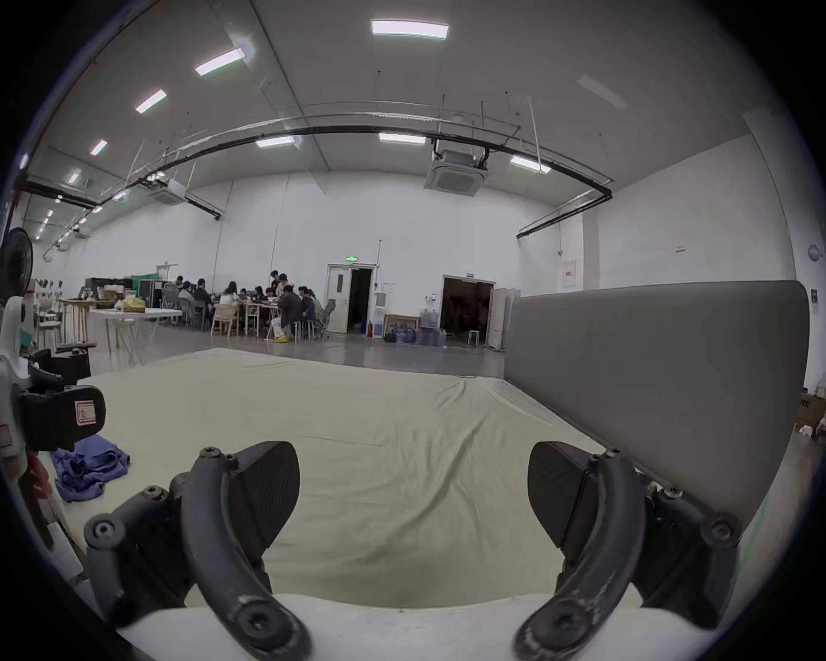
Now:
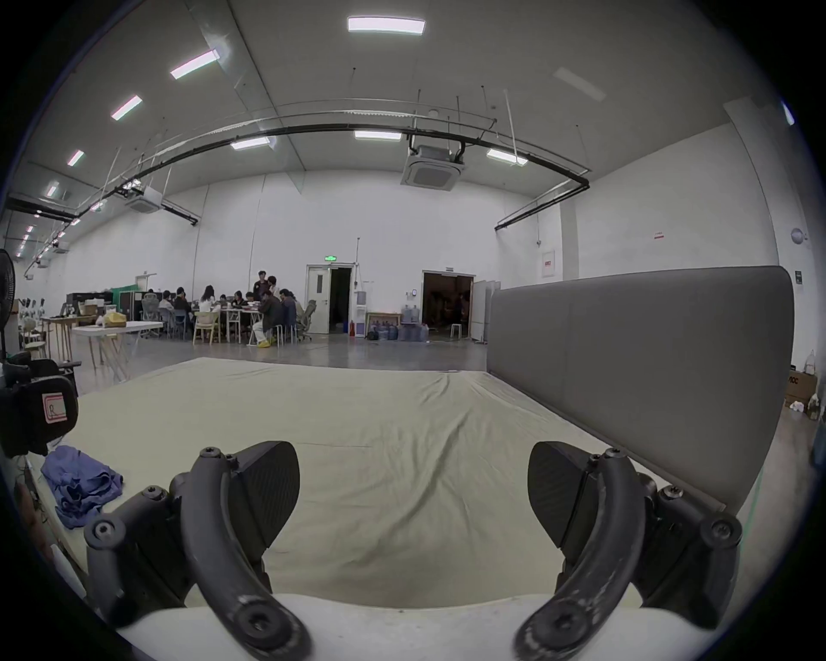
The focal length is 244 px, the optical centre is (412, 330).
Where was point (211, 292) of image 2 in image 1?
[233, 287]
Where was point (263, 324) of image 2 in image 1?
[282, 319]
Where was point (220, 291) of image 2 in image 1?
[241, 286]
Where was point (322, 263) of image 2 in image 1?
[343, 263]
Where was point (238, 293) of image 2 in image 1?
[258, 288]
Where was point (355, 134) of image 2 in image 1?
[380, 137]
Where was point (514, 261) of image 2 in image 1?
[534, 270]
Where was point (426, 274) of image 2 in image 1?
[446, 279]
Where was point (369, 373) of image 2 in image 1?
[385, 373]
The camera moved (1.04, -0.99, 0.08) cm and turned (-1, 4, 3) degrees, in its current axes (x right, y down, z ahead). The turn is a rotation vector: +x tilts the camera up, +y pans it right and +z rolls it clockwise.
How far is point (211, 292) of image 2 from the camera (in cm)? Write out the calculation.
In image 1: (233, 287)
Lens distortion: too large to triangulate
Estimated depth ≈ 429.0 cm
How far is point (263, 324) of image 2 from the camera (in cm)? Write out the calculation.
In image 1: (282, 319)
Lens distortion: too large to triangulate
Estimated depth ≈ 433.6 cm
